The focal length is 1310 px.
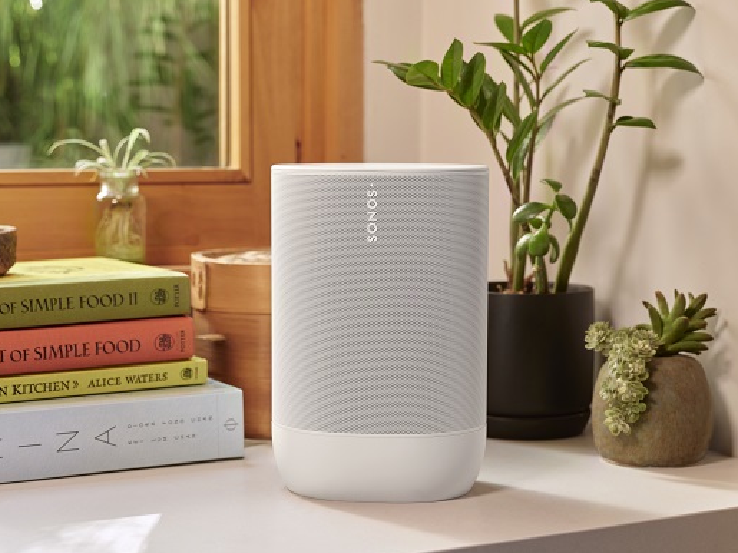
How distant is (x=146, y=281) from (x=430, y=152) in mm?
520

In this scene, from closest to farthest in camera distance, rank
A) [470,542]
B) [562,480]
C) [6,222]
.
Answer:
[470,542] → [562,480] → [6,222]

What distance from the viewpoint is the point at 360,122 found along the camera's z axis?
5.15 feet

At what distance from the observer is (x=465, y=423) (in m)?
1.00

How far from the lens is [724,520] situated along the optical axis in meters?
0.99

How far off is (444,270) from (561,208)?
216 millimetres

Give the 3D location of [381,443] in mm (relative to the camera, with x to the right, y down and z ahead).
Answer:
(10, 126, 987)

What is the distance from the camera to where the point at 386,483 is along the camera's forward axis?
99 cm

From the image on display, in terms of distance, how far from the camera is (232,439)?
1.15m

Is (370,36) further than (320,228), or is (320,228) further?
(370,36)

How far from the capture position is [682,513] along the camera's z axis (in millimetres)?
974

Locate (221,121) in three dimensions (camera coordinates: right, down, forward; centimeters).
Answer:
(-18, -19, 159)

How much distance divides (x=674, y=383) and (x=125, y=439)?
0.47 metres

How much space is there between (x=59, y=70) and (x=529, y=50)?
0.58m

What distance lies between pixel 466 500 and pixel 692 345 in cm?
26

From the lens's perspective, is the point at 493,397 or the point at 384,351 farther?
the point at 493,397

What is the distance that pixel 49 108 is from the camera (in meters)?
1.51

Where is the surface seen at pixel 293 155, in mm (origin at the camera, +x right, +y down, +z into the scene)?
(-92, -146, 1586)

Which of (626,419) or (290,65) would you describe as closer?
(626,419)

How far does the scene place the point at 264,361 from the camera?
1.22 meters

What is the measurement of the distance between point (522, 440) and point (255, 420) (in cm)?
25

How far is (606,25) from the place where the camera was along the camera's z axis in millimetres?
1276

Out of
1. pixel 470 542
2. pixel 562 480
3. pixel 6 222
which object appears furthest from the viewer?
pixel 6 222
